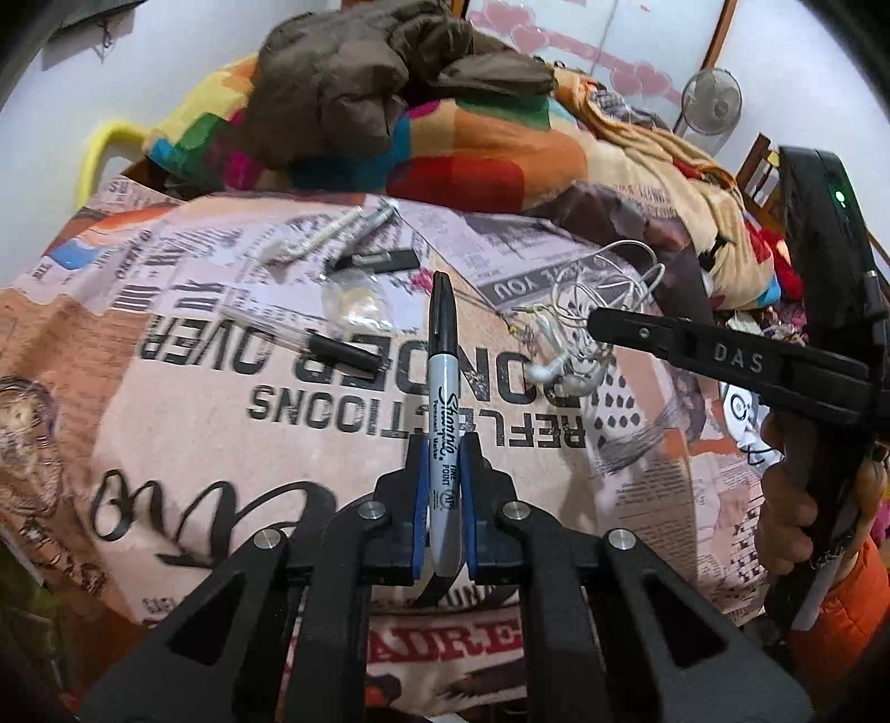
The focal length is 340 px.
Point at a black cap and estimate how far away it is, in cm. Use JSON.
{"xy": [311, 341], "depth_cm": 19.9}
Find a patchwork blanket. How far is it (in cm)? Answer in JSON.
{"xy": [500, 150], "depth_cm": 37.5}
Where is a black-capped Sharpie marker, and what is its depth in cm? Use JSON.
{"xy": [443, 411], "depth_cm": 12.5}
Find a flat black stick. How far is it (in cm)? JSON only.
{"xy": [375, 260], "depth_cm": 25.9}
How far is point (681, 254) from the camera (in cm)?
36.3
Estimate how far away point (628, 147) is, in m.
0.487
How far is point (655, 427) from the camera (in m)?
0.217
